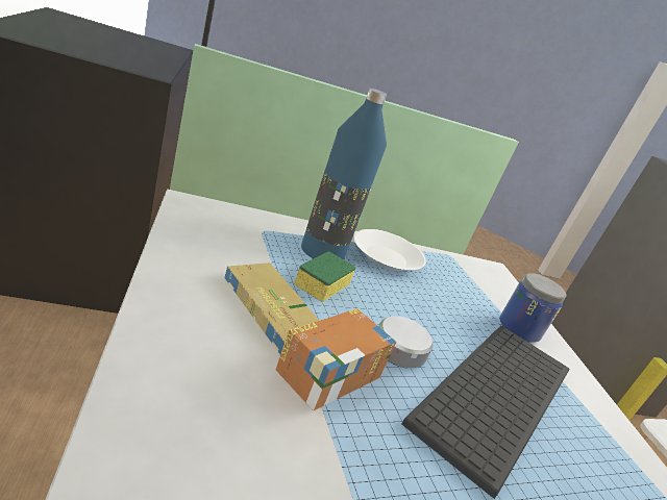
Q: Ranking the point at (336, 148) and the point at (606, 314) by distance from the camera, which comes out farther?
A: the point at (606, 314)
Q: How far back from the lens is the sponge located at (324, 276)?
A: around 31.5 in
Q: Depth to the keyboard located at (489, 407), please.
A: around 26.6 in
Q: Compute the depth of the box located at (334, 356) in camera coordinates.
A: around 23.2 in
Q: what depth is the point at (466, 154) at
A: around 48.9 in
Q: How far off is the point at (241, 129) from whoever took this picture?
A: around 44.8 in
